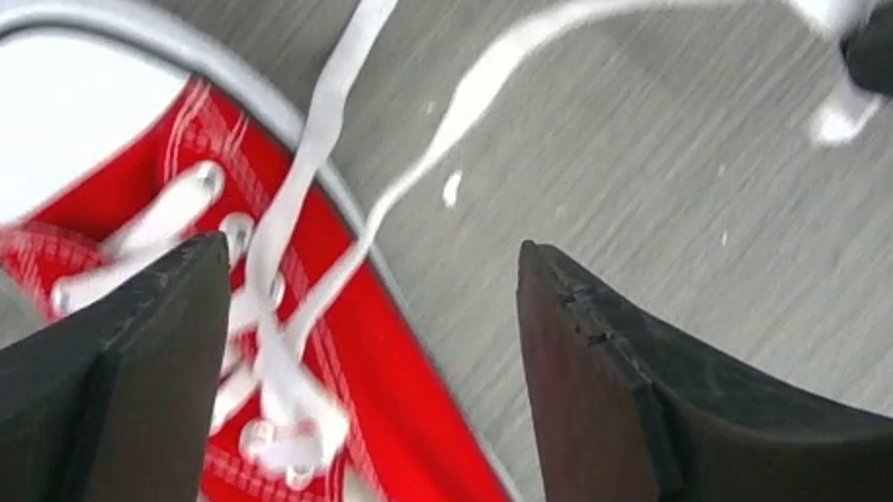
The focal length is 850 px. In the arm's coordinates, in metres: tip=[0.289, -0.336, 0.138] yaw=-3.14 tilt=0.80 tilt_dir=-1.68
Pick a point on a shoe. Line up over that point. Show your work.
Shoe: at (118, 143)
Where the gripper would land: (335, 185)
Error right in the picture ≈ -0.057 m
Error up in the picture ≈ 0.013 m
Picture right, in the arm's axes = (cos(yaw), sin(yaw)) = (cos(-3.14), sin(-3.14)) = (-1.000, -0.002)
Picture up, in the arm's axes = (-sin(yaw), cos(yaw)) = (0.002, -1.000)
Move = error right × picture right + error up × picture up = -0.057 × (-1.000, -0.002) + 0.013 × (0.002, -1.000) = (0.057, -0.013) m
Target = tip + move = (0.289, -0.336) + (0.057, -0.013) = (0.346, -0.349) m
Length of the move = √(0.057² + (-0.013)²) = 0.058 m
Lined up before the move (within 0.02 m)? 0.058 ≥ 0.02, so no
